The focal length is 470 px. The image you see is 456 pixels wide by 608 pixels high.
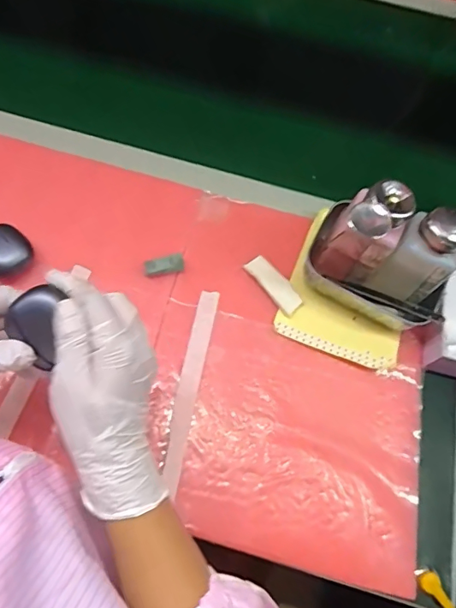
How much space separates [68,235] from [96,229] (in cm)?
3.2

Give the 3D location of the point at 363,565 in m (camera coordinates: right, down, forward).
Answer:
(0.113, 0.225, 0.425)

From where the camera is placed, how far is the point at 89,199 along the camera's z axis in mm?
524

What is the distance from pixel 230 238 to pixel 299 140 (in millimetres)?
586

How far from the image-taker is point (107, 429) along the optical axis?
291 mm

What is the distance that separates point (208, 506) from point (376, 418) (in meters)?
0.18

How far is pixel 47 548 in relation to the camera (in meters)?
0.27

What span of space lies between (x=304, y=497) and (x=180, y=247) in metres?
0.28

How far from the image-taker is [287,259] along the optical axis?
525 mm

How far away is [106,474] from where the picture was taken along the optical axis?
296 millimetres

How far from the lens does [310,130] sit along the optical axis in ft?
3.45

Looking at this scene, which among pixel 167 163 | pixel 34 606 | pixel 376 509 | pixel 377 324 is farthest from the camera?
pixel 167 163

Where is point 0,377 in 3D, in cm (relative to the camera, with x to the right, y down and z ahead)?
(-21.9, 7.0, 43.5)

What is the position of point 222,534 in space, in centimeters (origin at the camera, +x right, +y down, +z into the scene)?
(-0.7, 20.0, 41.5)

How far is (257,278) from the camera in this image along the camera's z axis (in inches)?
20.20

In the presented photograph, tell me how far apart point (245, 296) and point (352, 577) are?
27.0 centimetres

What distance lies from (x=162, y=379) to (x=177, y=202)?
207mm

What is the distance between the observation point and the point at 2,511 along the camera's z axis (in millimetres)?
259

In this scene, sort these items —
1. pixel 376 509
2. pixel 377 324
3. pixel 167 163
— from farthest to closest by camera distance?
pixel 167 163 → pixel 377 324 → pixel 376 509

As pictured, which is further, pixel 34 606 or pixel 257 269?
pixel 257 269

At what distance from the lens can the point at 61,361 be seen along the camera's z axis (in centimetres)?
29.0

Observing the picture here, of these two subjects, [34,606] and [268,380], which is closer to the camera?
[34,606]
